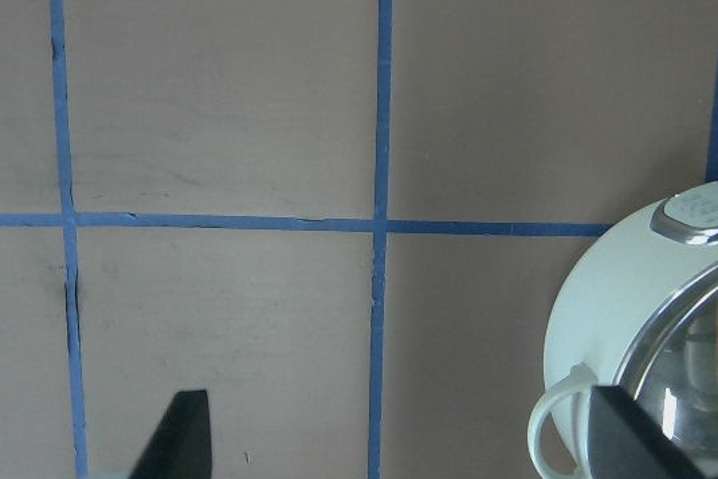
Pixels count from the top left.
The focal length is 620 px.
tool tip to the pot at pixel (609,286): 0.258 m.
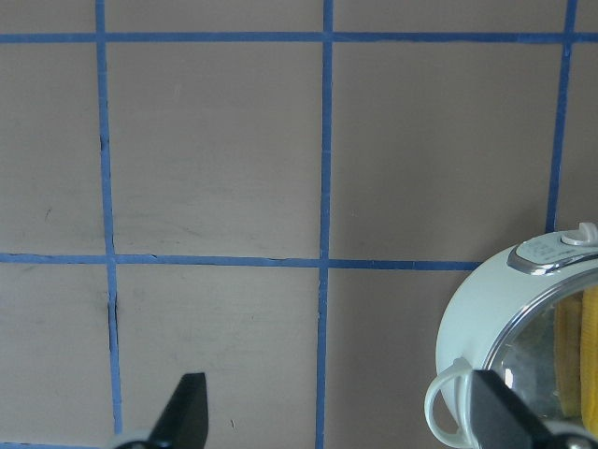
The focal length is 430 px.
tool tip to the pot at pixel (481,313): 0.256 m.
